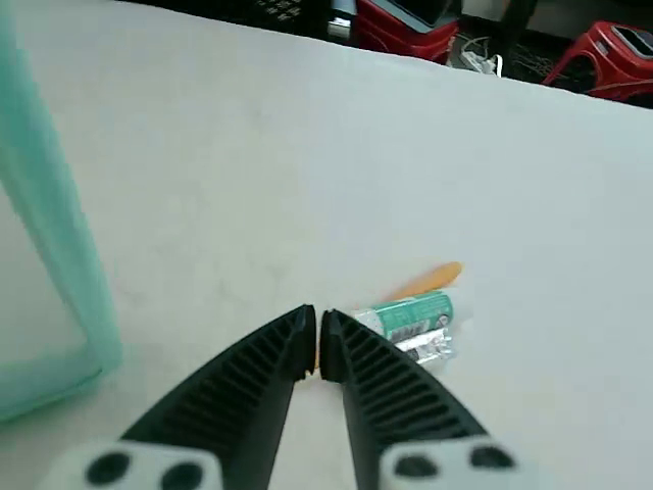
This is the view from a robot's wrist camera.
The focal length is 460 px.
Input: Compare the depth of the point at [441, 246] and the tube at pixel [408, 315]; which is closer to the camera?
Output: The tube at pixel [408, 315]
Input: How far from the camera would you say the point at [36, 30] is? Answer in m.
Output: 0.300 m
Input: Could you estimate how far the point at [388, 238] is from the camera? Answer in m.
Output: 0.277 m
